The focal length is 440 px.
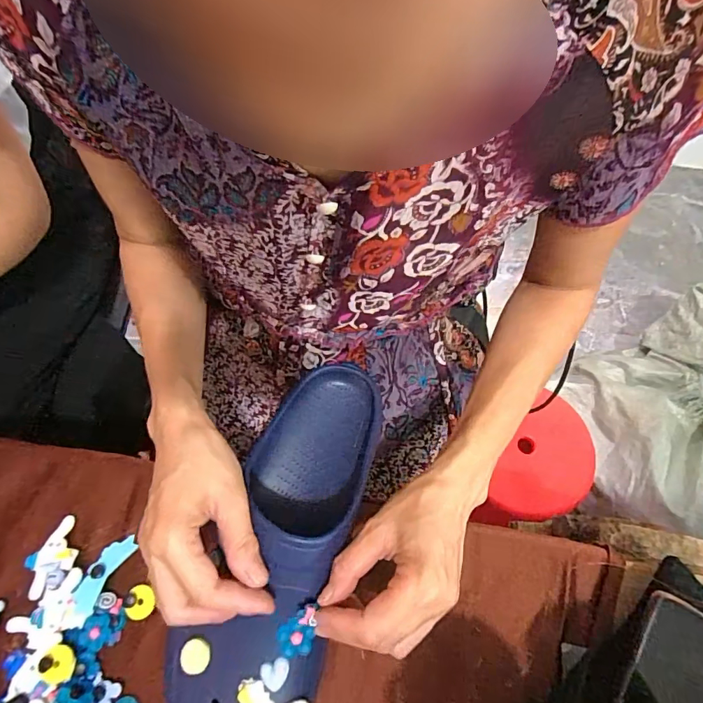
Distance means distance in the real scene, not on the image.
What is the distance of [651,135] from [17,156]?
548 mm

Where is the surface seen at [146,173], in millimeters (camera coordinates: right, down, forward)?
(-133, -115, 287)

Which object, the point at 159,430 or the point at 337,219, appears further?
the point at 159,430

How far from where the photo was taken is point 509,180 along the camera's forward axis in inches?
9.31

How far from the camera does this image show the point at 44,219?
1.657ft

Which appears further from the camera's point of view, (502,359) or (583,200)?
(502,359)

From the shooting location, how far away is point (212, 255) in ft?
1.14

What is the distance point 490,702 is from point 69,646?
0.33m

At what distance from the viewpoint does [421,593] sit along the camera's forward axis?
0.26 meters

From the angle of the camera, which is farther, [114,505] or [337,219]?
[114,505]

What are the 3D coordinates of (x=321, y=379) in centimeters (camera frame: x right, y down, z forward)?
(-2.9, 2.7, 41.9)

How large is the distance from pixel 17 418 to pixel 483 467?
61.2 cm

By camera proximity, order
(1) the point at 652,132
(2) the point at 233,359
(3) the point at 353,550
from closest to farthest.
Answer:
(1) the point at 652,132 → (3) the point at 353,550 → (2) the point at 233,359

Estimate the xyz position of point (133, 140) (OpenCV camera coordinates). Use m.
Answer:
(-0.131, -0.127, 0.267)

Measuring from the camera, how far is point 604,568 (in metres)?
0.37

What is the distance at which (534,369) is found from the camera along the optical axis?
1.173 ft

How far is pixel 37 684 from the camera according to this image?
33.5 cm

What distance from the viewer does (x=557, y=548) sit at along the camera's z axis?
381mm

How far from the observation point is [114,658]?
1.155 feet

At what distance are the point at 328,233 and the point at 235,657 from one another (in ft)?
0.97

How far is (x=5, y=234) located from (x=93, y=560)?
0.34m

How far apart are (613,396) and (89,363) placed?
1.02m

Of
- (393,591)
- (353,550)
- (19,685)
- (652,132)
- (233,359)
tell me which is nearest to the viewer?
(652,132)
